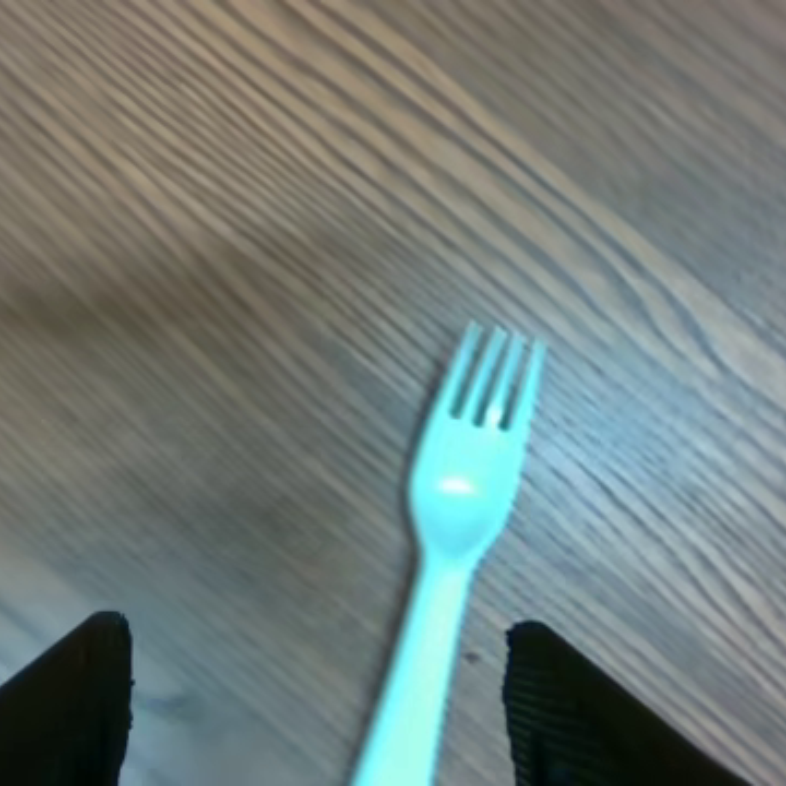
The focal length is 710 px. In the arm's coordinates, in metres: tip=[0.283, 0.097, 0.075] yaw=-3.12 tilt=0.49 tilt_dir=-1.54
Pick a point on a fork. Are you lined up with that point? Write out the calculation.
Fork: at (463, 477)
Where the gripper would land: (320, 541)
Error right in the picture ≈ 0.035 m
Error up in the picture ≈ 0.017 m
Picture right, in the arm's axes = (cos(yaw), sin(yaw)) = (cos(-3.12), sin(-3.12)) = (-1.000, -0.022)
Picture up, in the arm's axes = (-sin(yaw), cos(yaw)) = (0.022, -1.000)
Move = error right × picture right + error up × picture up = 0.035 × (-1.000, -0.022) + 0.017 × (0.022, -1.000) = (-0.035, -0.018) m
New position = tip + move = (0.283, 0.097) + (-0.035, -0.018) = (0.248, 0.079) m
Length of the move = √((-0.035)² + (-0.018)²) = 0.039 m
Lined up (within 0.02 m)? 0.039 ≥ 0.02, so no
